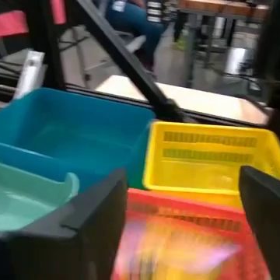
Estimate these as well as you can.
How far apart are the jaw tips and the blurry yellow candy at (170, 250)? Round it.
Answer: 13 centimeters
